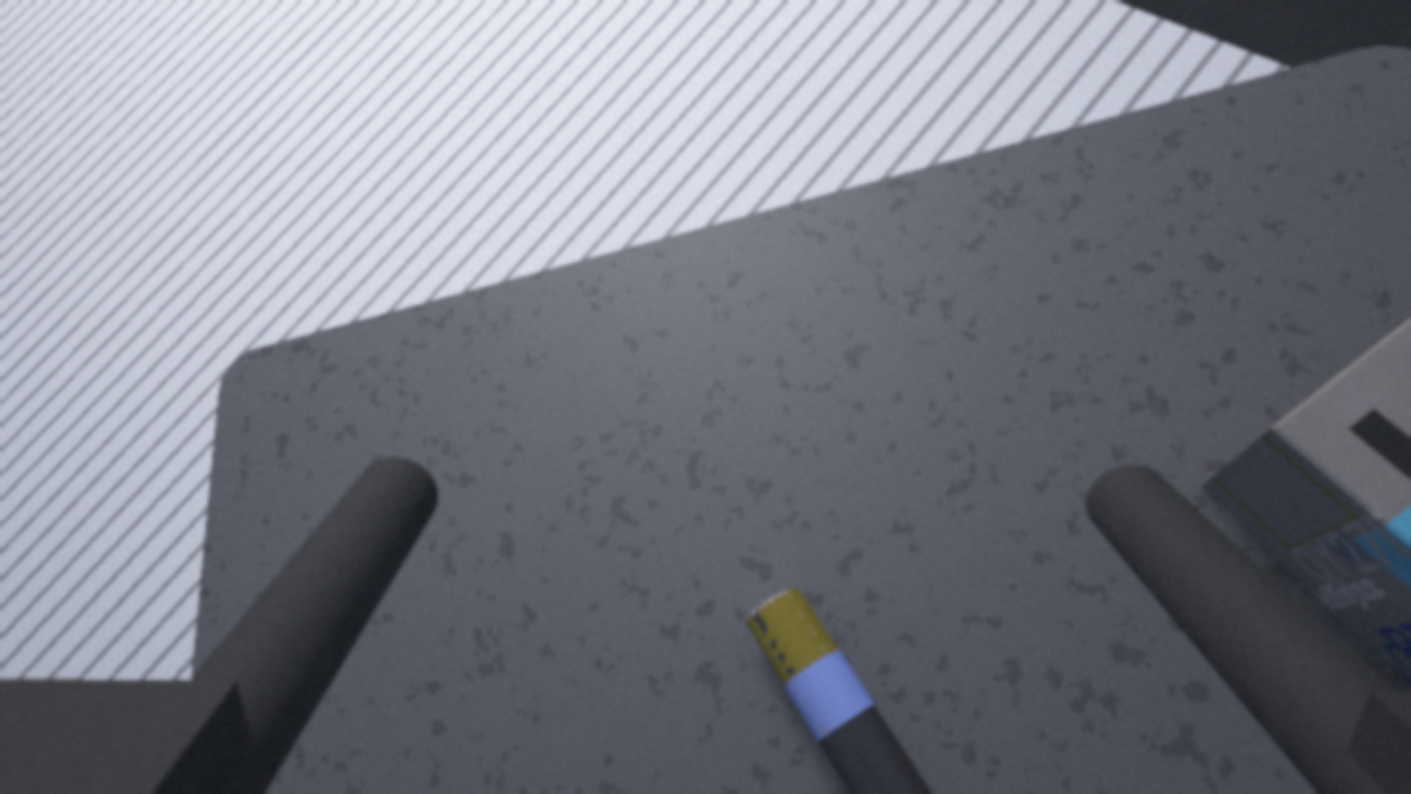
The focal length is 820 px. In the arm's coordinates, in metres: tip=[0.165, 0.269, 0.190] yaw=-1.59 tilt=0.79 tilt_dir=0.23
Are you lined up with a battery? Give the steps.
Battery: pixel (832, 700)
Where the gripper would land if it went straight down: (830, 588)
Gap right in the picture ≈ 0.002 m
Gap up in the picture ≈ -0.031 m
Picture right, in the arm's axes = (cos(yaw), sin(yaw)) = (cos(-1.59), sin(-1.59)) = (-0.019, -1.000)
Picture up, in the arm's axes = (-sin(yaw), cos(yaw)) = (1.000, -0.019)
Move = gap right * picture right + gap up * picture up = 0.002 * (-0.019, -1.000) + (-0.031) * (1.000, -0.019) = (-0.031, -0.001) m
Target = tip + move = (0.165, 0.269) + (-0.031, -0.001) = (0.134, 0.268) m
Distance to move = sqrt((-0.031)^2 + (-0.001)^2) = 0.031 m
Lined up (within 0.02 m)? 0.031 >= 0.02, so no
